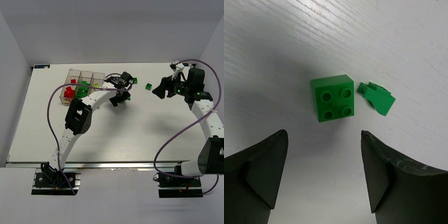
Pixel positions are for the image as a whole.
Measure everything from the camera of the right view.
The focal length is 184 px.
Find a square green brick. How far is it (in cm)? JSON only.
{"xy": [332, 98], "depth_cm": 14.4}
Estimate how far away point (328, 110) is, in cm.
14.6
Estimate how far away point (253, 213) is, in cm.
8.6
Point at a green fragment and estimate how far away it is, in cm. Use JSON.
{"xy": [376, 98], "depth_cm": 16.0}
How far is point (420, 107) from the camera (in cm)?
19.8
